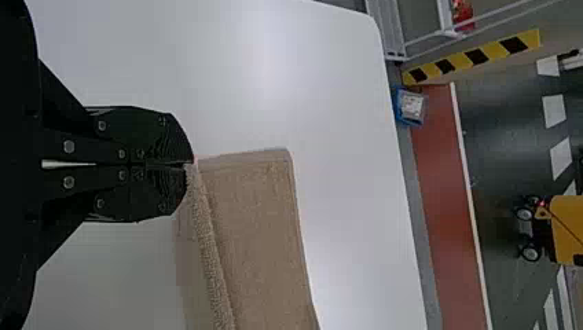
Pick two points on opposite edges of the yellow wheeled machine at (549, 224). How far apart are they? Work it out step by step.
Actual span ≈ 71.0 cm
Edges: (549, 197), (549, 256)
Span in pixels = 256 - 197 = 59 px
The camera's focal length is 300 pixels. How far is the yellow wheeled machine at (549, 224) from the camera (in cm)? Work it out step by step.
Distance from the camera = focal length * actual span / span in pixels = 300 * 71.0 / 59 = 361.0 cm
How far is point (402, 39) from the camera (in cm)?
208.4
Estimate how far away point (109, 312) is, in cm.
28.2
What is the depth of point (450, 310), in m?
2.513
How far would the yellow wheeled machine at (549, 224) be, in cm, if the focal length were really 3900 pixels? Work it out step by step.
Distance from the camera = focal length * actual span / span in pixels = 3900 * 71.0 / 59 = 4693.2 cm
